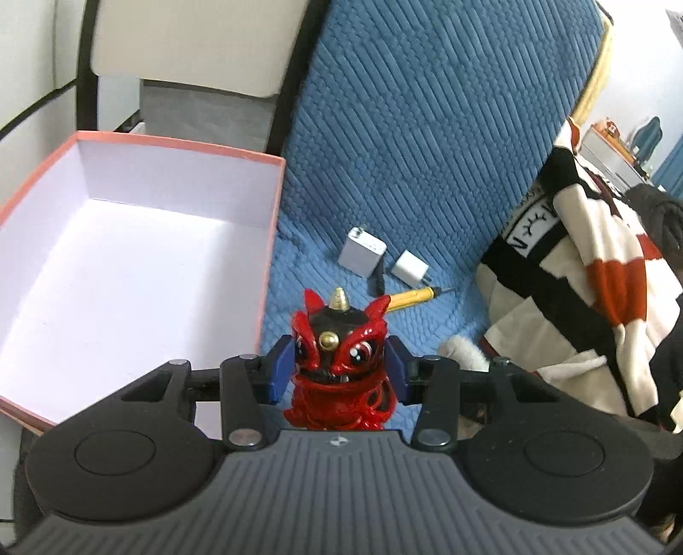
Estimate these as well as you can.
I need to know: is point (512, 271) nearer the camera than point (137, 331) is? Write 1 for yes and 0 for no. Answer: 0
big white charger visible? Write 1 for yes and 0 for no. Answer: 1
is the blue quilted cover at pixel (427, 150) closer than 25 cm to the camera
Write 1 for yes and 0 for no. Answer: 0
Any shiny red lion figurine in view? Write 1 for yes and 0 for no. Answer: 1
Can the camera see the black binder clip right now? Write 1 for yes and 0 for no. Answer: 0
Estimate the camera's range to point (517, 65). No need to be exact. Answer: 30 cm
